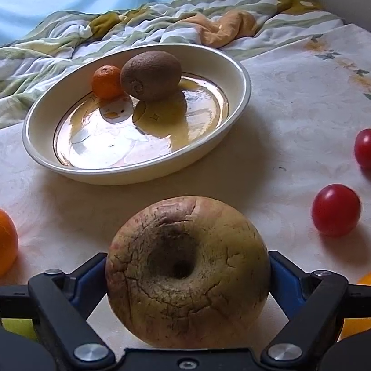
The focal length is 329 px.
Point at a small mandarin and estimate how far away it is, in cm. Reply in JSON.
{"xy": [107, 81], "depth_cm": 29.4}
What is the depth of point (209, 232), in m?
0.122
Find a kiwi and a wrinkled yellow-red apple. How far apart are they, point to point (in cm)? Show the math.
Kiwi: pixel (150, 75), depth ~ 27.3 cm
Wrinkled yellow-red apple: pixel (188, 272), depth ~ 11.9 cm
Gap in the image plane ~ 13.0 cm
Depth gap = 27.3 - 11.9 = 15.4 cm
Total distance = sqrt(gap in the image plane**2 + depth gap**2) = sqrt(13.0**2 + 15.4**2) = 20.2 cm
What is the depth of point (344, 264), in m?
0.170
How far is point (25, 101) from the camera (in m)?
0.664
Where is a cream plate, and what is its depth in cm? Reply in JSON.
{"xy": [228, 120], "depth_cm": 21.7}
